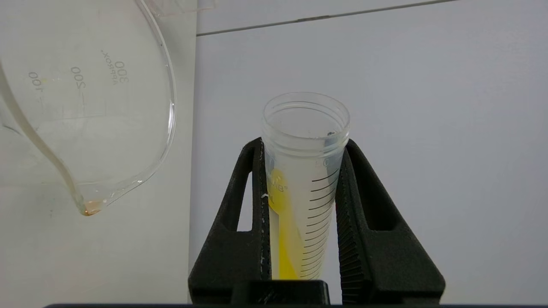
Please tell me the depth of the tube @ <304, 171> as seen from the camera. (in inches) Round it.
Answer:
~4 in
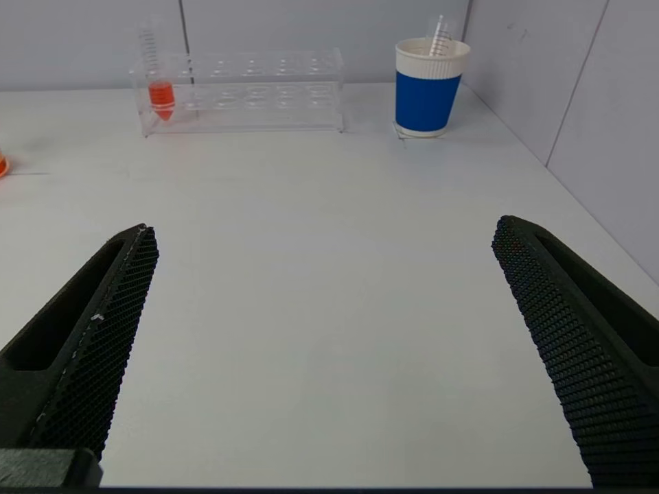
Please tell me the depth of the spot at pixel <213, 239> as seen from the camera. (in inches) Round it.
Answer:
~14 in
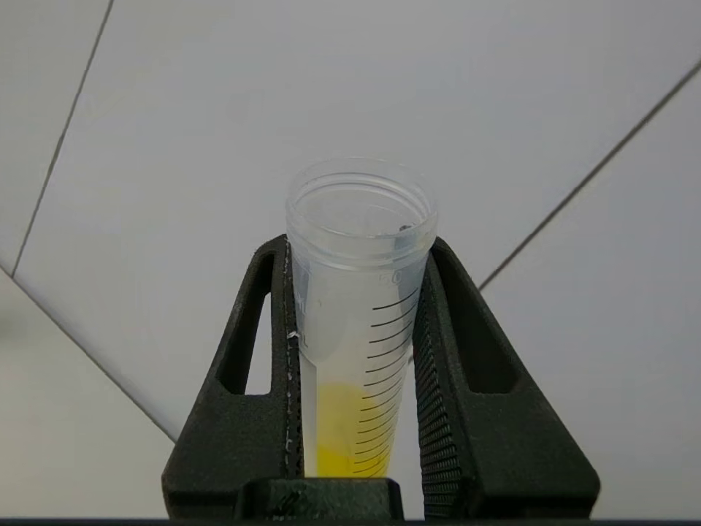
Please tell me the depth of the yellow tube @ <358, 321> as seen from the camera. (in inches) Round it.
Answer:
~4 in
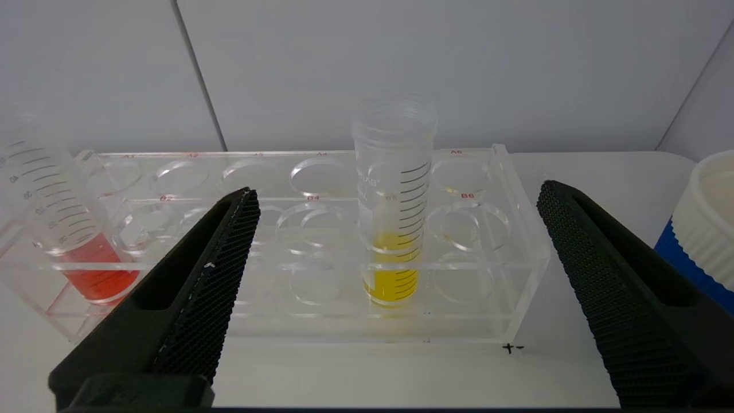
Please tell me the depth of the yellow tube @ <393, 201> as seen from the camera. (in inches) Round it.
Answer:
~5 in
